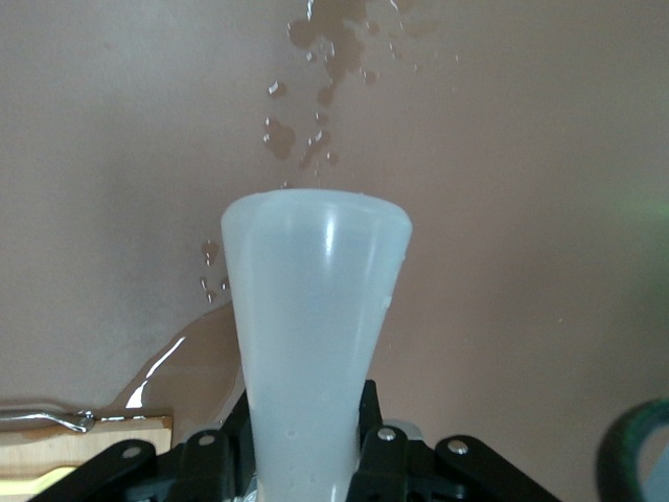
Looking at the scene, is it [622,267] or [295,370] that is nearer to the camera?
[295,370]

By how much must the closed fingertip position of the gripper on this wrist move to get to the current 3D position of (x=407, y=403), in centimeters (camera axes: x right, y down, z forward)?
(9.0, 11.1, 29.5)

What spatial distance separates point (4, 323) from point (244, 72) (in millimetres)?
250

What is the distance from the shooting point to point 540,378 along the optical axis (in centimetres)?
52.5

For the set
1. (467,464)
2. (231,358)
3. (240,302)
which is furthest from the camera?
(231,358)

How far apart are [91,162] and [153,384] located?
0.622ft

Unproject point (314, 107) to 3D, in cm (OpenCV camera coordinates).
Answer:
(-1.7, -11.0, 30.6)

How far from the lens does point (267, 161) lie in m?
0.309

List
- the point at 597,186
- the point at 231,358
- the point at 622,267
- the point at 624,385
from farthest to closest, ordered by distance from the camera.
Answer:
the point at 624,385
the point at 622,267
the point at 597,186
the point at 231,358

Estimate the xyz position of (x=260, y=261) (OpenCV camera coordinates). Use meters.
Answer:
(-0.022, 0.003, 0.116)

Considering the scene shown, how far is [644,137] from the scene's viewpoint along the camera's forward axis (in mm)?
428

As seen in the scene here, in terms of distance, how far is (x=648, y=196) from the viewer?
46.3cm

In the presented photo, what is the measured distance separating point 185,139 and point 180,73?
43 millimetres

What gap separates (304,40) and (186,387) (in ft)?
0.988

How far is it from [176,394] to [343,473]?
290mm

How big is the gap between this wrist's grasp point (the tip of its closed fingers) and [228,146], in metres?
0.203

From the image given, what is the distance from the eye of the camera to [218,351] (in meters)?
0.355

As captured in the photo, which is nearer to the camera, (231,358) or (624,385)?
(231,358)

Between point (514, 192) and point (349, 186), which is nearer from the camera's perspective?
point (349, 186)

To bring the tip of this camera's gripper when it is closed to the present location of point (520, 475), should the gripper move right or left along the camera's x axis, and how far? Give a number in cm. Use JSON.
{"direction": "right", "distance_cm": 5.5}

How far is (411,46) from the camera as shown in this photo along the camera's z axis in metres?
0.313

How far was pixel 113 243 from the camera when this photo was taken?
29.5 cm

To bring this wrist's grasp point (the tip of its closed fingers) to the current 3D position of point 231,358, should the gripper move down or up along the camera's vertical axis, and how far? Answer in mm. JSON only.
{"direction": "down", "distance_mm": 35}

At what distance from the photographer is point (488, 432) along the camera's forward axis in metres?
0.530

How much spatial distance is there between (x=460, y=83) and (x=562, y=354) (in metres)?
0.380

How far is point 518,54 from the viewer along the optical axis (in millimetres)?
345

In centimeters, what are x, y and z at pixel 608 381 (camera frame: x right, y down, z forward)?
(39.3, 18.6, 57.9)
